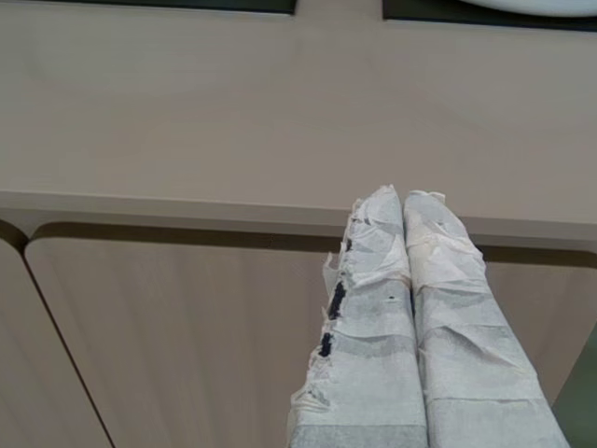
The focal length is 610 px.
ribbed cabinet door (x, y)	(200, 372)
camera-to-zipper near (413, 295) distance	Zipper not found
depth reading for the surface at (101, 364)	50.6 cm
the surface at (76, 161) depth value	42.2 cm
